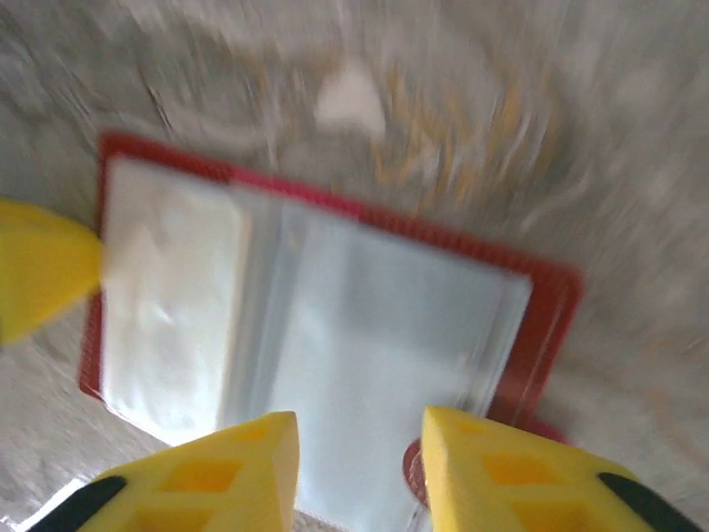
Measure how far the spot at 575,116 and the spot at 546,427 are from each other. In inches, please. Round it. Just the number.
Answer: 3
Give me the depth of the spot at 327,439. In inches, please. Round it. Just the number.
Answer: 5
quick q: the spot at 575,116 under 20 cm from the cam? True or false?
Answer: true
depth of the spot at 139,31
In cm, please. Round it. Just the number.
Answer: 14
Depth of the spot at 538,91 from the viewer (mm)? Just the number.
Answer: 101
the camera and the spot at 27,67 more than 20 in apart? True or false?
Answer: false
